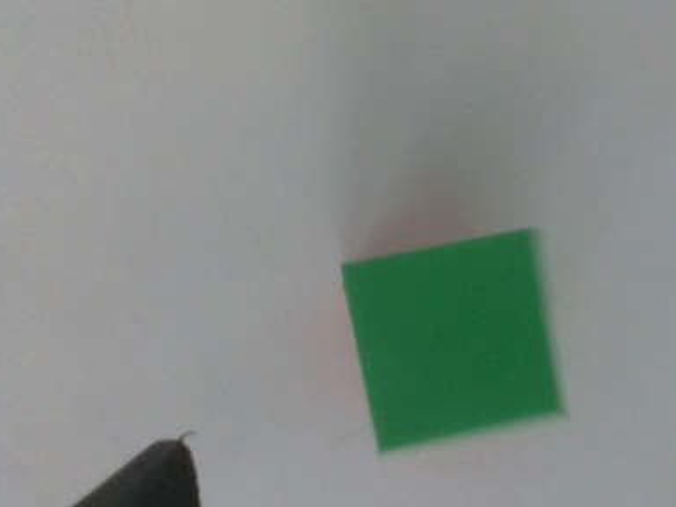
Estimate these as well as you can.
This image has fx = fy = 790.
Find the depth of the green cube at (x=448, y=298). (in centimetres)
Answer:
19.8 centimetres.
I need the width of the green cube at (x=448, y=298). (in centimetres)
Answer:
It measures about 4.7 centimetres.
